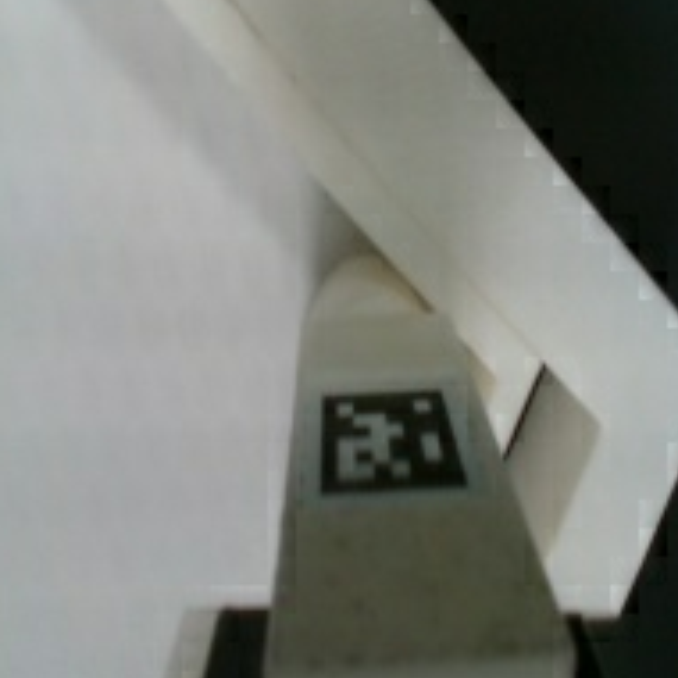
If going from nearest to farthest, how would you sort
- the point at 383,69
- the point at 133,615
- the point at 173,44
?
the point at 383,69 < the point at 173,44 < the point at 133,615

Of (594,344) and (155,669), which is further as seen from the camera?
(155,669)

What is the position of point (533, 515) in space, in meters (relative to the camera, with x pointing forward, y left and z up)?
(0.132, -0.046, -0.024)

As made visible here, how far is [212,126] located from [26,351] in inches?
2.19

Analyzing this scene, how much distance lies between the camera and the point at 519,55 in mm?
137

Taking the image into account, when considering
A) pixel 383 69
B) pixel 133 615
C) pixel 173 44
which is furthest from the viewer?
pixel 133 615

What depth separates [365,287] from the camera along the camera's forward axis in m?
0.128

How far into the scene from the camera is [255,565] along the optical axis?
151mm

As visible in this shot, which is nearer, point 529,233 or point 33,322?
point 529,233

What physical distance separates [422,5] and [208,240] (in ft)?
0.199

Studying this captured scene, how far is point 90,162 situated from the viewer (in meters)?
0.134

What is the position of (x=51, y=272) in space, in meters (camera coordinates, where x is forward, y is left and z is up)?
(0.138, 0.069, 0.009)

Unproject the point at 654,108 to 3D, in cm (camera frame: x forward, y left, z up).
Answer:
(14.0, -7.9, 3.3)

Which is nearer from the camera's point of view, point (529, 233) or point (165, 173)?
point (529, 233)

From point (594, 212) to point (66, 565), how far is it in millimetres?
137

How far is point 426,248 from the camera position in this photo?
11.4 cm

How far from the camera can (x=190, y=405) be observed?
144 mm

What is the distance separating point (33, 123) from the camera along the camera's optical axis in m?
0.133

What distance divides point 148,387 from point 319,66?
0.067 m

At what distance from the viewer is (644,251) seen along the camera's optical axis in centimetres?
14.5

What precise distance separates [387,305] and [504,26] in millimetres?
50

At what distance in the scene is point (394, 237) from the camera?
0.114 meters

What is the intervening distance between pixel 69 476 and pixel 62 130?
0.049 m
